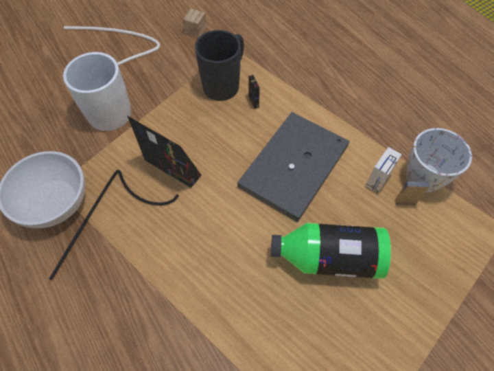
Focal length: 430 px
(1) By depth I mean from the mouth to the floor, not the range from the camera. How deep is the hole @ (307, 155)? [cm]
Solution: about 0.5 cm
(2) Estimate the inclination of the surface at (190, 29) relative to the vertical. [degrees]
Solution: about 0 degrees
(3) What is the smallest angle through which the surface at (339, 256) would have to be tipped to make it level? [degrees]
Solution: about 35 degrees
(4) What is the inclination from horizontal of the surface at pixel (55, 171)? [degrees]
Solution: about 50 degrees
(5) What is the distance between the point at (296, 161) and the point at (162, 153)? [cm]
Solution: about 20.7 cm
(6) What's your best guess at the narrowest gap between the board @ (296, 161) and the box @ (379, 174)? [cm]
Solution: about 5.6 cm
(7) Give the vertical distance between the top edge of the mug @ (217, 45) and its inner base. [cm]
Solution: about 8.8 cm
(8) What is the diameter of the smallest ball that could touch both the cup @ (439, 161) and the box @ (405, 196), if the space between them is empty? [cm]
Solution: about 0.7 cm
